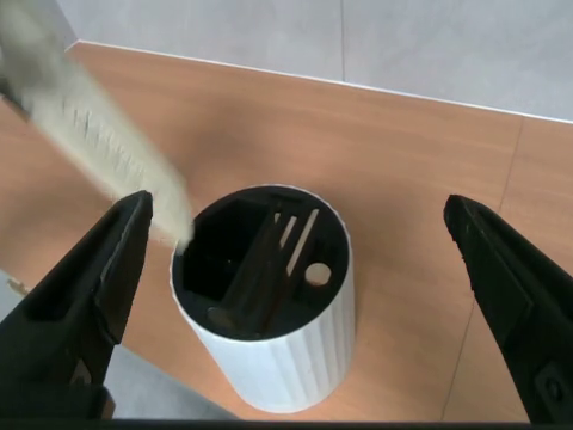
Looking at the holder at pixel [287, 351] and pixel [188, 375], the camera sits closer to the holder at pixel [287, 351].
Along the camera's viewing axis, pixel [104, 25] is 0.95 m out.
A straight line from pixel [160, 336] to pixel [104, 25] would be 0.83 m long.
Of pixel [241, 180] and pixel [288, 354], the one in front from the camera's view is pixel [288, 354].
